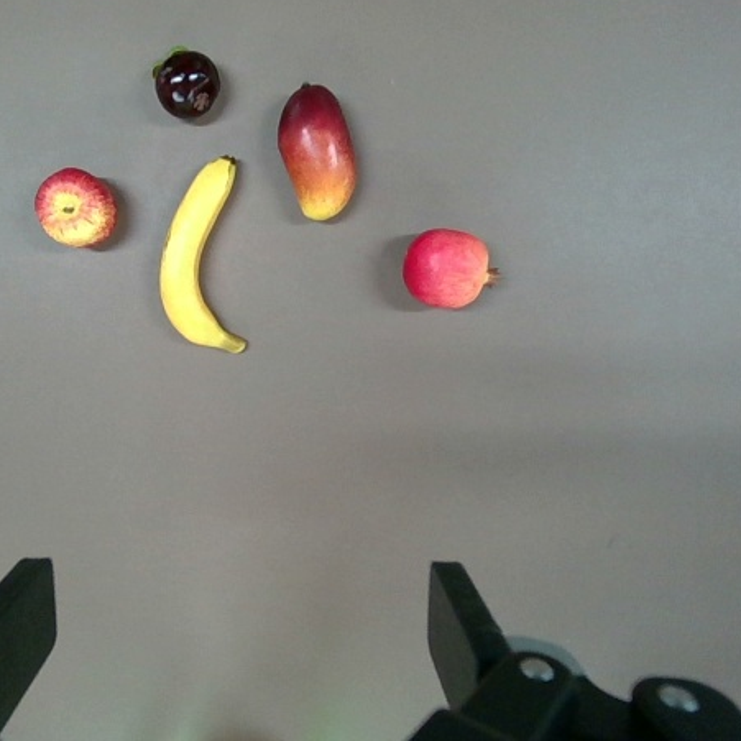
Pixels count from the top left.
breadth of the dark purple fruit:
58 mm
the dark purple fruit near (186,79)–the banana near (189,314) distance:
217 mm
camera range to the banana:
625 mm
